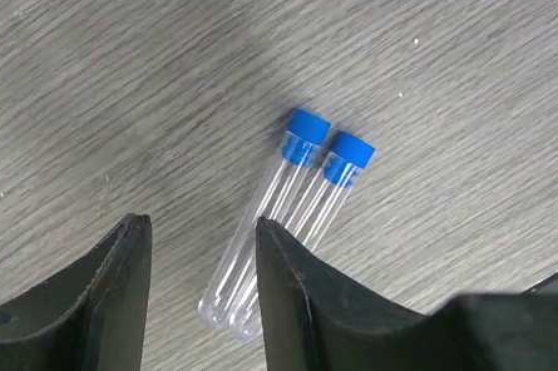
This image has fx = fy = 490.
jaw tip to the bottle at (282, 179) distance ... 4.1cm.
